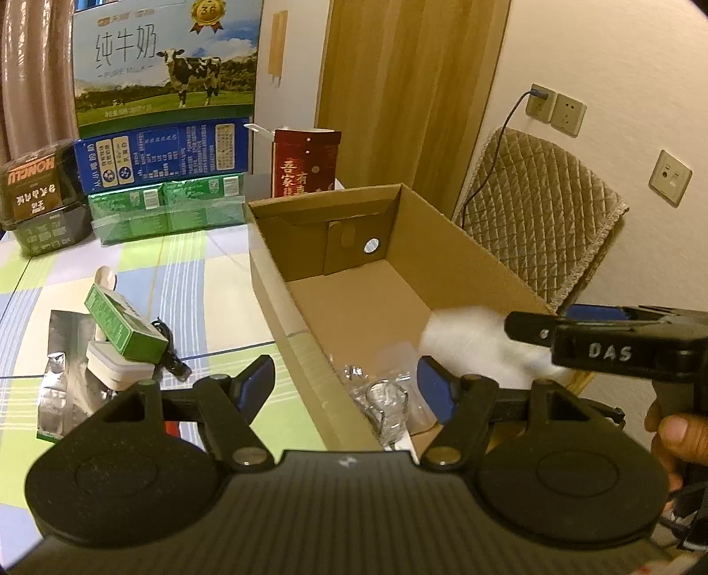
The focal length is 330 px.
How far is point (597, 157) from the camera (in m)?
0.544
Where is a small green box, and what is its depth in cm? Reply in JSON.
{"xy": [124, 323], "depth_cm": 27.5}
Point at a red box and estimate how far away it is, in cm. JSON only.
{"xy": [305, 164], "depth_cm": 48.0}
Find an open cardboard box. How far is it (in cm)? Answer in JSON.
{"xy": [460, 261], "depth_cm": 36.7}
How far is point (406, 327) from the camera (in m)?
0.411
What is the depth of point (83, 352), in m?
0.262
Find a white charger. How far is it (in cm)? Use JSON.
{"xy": [117, 367], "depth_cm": 25.1}
